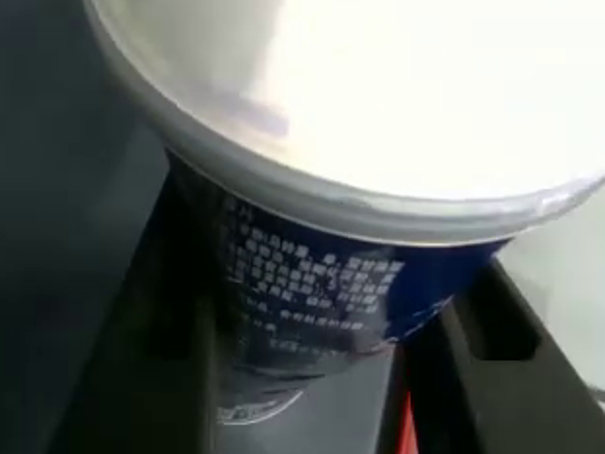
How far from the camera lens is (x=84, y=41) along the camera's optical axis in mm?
304

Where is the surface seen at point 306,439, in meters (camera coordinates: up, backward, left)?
(-0.076, -0.234, -0.001)

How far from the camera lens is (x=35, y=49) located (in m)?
0.299

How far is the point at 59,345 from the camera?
0.239 m

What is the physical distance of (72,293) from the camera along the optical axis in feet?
0.812

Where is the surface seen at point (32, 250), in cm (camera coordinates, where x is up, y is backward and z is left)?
(-1.0, -25.3, 10.9)

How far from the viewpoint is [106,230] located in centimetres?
26.0

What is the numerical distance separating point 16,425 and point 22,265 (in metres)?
0.061

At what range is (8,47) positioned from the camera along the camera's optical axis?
299 mm

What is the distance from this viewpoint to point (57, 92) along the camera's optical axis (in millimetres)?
289

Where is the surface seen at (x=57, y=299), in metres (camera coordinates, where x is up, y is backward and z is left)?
(-0.028, -0.246, 0.096)

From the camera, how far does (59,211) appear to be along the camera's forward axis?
0.262 meters

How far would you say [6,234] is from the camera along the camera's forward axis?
0.254 m

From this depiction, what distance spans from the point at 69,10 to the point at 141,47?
293 mm
